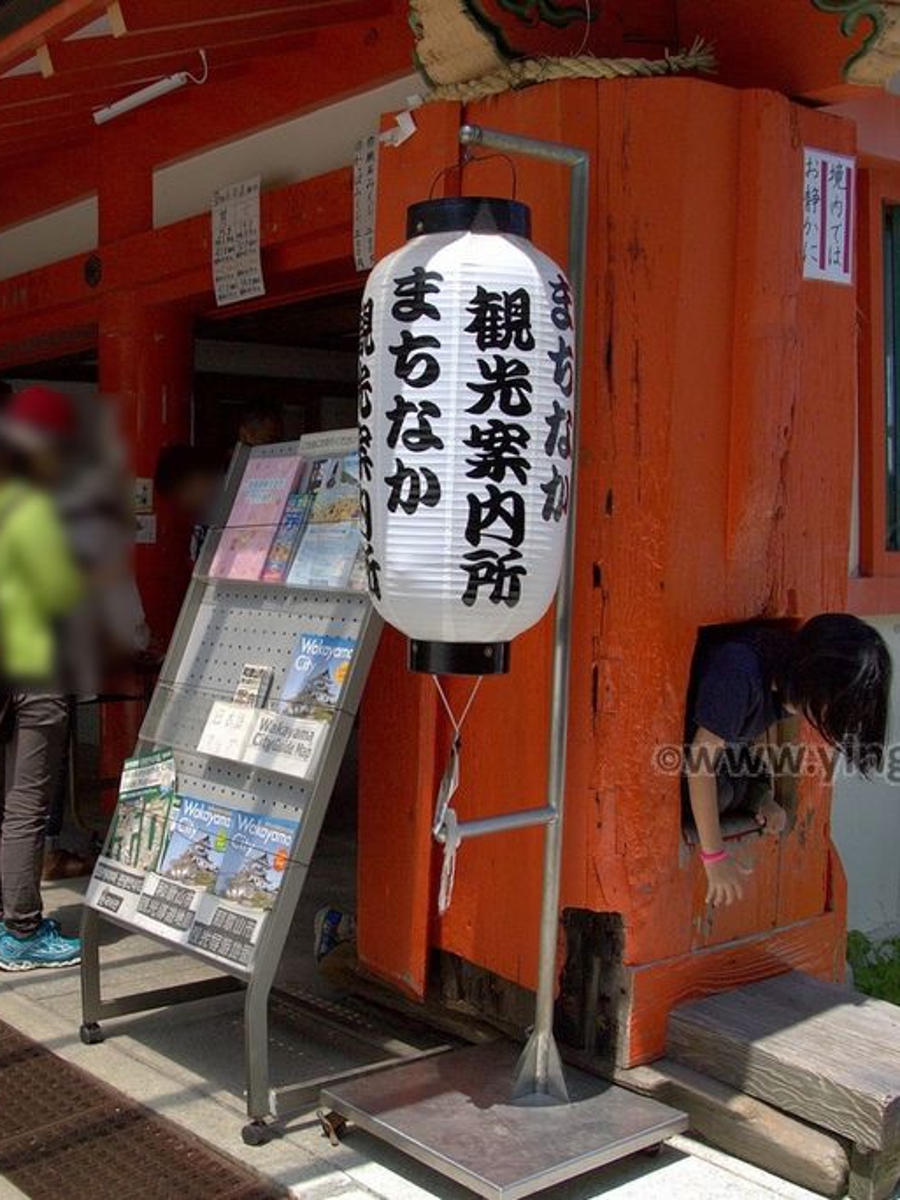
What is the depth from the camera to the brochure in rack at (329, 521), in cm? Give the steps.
Edges: (354, 453), (312, 588)
Actual size across the line of sight ≈ 41.1 cm
Apparent size = √((354 - 312)² + (588 - 453)²) = 141 px
Focal length ≈ 1330 px
Distance from the camera = focal length · actual size / apparent size = 1330 · 41.1 / 141 = 387.7 cm
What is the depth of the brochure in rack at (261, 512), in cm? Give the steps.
Edges: (280, 445), (231, 580)
Actual size across the line of sight ≈ 45.0 cm
Apparent size = √((280 - 231)² + (580 - 445)²) = 144 px
Distance from the camera = focal length · actual size / apparent size = 1330 · 45.0 / 144 = 415.6 cm
